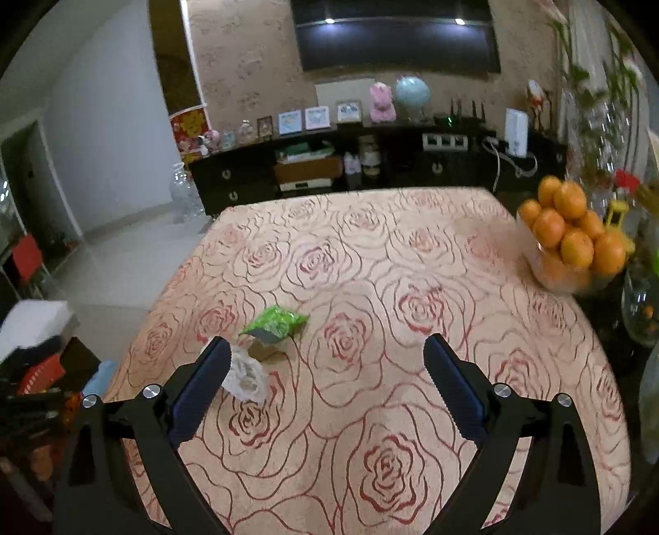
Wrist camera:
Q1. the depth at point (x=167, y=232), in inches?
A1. Close to 63.7 in.

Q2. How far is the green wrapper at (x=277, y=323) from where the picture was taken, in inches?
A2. Around 10.7 in.

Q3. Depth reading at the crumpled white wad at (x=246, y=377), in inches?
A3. Somewhere near 8.0 in.

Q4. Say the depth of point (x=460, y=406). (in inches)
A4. Point (x=460, y=406) sits about 2.8 in away.

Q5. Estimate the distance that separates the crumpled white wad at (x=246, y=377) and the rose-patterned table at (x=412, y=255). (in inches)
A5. Somewhere around 10.7 in.

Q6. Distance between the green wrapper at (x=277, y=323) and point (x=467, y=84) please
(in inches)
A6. Around 70.0 in.

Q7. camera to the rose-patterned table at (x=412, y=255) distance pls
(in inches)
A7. The rose-patterned table at (x=412, y=255) sits about 13.9 in away.

